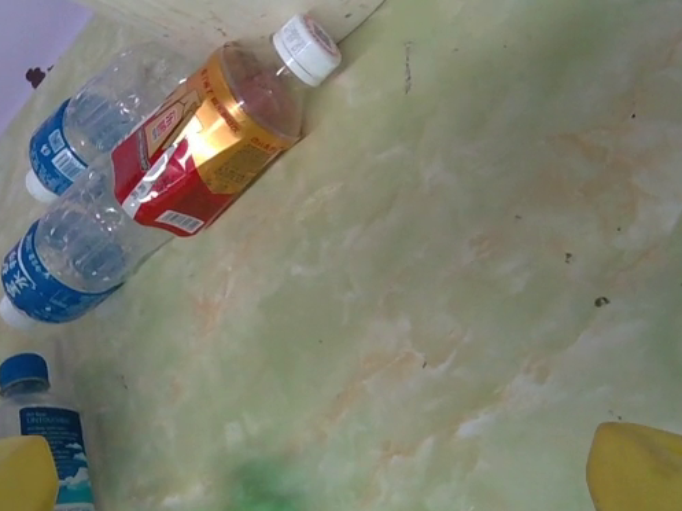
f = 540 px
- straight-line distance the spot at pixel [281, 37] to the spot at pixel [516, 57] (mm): 101
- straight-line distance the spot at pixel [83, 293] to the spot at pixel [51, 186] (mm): 84
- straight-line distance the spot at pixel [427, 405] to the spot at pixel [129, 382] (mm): 205
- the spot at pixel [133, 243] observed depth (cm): 30
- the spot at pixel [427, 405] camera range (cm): 21
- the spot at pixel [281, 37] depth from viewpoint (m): 0.24
